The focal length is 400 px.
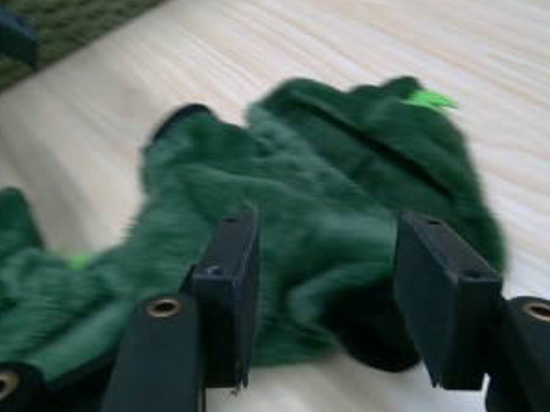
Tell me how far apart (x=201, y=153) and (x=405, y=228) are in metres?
0.13

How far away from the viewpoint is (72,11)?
0.985 ft

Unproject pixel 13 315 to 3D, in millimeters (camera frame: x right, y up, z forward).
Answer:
(-113, -47, 175)

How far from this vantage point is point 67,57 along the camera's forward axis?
320 mm

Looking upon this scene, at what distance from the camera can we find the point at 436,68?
0.814ft

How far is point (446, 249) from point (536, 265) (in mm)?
129

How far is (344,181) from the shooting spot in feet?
0.59

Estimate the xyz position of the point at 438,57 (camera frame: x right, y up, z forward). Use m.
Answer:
(0.105, 0.095, 0.253)

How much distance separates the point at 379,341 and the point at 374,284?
0.03 m

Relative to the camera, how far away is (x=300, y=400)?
0.533ft

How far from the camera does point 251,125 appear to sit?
8.41 inches

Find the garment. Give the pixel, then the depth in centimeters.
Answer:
(313,201), 15.5 centimeters

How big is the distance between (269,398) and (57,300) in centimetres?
9.9

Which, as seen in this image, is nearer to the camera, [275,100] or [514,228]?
[514,228]

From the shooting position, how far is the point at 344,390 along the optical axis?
0.16 m

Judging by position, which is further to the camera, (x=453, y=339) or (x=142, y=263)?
(x=142, y=263)

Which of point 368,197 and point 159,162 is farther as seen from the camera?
point 159,162

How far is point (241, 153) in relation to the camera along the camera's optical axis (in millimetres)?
188
